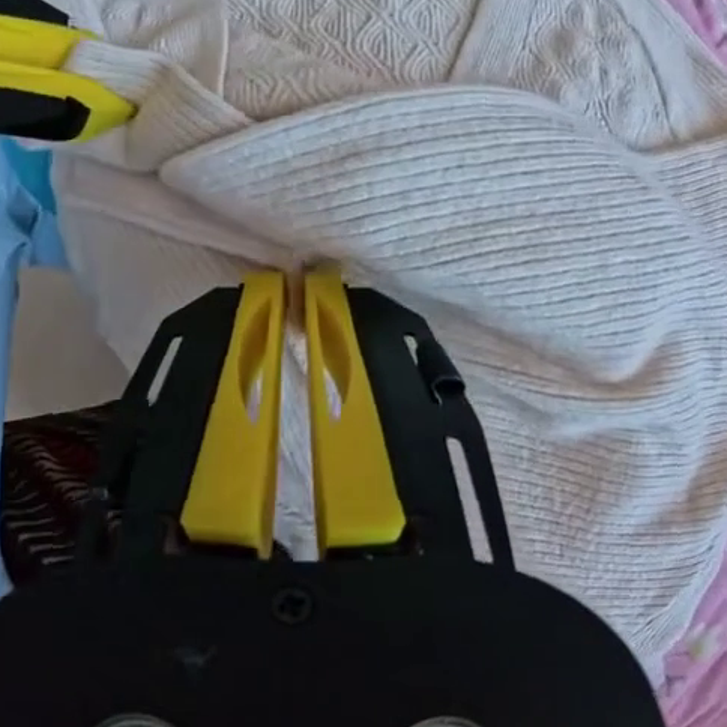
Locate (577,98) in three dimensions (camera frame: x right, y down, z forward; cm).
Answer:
(11.4, -12.4, 17.1)

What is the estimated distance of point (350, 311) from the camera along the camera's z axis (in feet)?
0.336

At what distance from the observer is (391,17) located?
165 millimetres

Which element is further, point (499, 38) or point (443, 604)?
point (499, 38)

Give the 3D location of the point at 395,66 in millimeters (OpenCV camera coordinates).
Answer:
(20, -136, 166)

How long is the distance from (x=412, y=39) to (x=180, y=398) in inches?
7.74

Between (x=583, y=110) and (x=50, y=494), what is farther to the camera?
(x=50, y=494)

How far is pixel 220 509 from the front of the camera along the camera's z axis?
0.064m

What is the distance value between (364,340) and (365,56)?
154mm

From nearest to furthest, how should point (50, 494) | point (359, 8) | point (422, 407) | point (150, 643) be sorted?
point (150, 643) < point (422, 407) < point (359, 8) < point (50, 494)

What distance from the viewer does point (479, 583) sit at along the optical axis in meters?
0.055

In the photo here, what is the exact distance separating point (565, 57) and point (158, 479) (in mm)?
248

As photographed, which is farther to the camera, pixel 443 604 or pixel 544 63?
pixel 544 63

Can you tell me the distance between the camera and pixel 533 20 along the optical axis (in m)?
0.169

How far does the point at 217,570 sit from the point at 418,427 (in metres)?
0.044

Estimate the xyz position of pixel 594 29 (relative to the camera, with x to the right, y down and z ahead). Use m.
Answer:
(0.142, -0.176, 0.171)

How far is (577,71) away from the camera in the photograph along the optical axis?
170mm

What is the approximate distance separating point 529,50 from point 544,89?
0.025 meters

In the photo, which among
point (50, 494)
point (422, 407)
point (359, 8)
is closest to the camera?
point (422, 407)

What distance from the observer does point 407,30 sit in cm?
16.6

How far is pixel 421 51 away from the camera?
0.167 m

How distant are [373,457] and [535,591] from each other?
0.035 m

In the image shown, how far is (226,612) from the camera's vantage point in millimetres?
49
